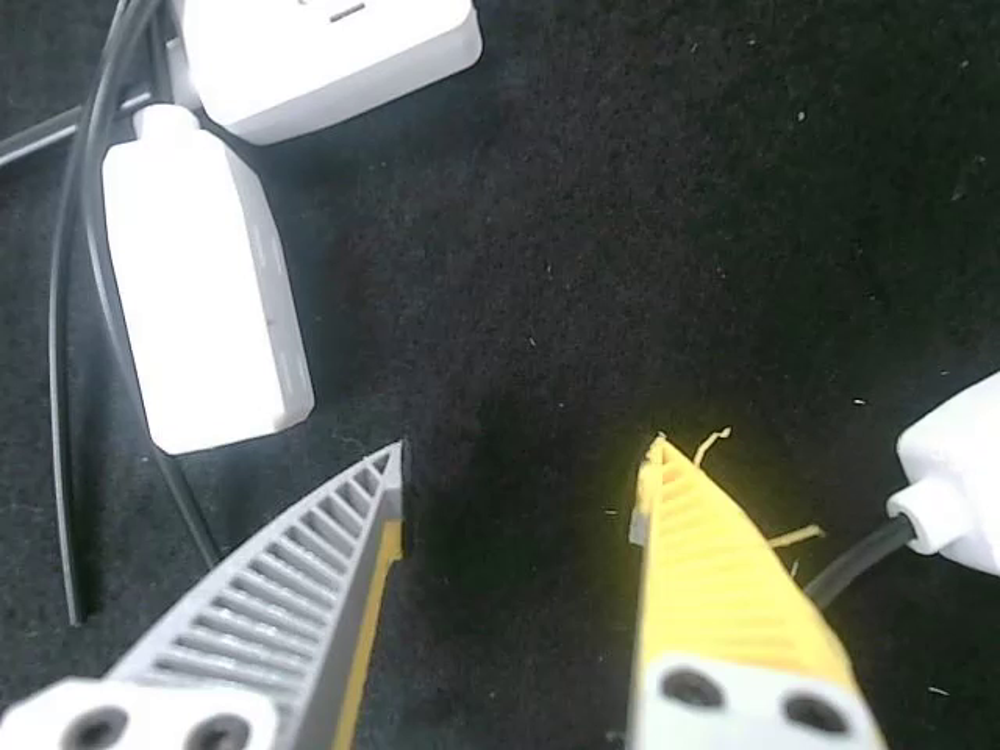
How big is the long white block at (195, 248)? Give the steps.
Actual size ≈ 5.8 cm
Endpoints: (163, 105), (238, 440)
Apparent size = √((238 - 163)² + (440 - 105)²) = 343 px
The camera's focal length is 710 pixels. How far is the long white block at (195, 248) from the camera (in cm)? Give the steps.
Distance = focal length × actual size / apparent size = 710 × 5.8 / 343 = 12.0 cm
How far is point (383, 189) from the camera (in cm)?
14.0
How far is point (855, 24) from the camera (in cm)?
14.2
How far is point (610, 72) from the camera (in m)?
0.141
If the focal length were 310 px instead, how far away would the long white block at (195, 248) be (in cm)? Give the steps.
Distance = focal length × actual size / apparent size = 310 × 5.8 / 343 = 5.2 cm
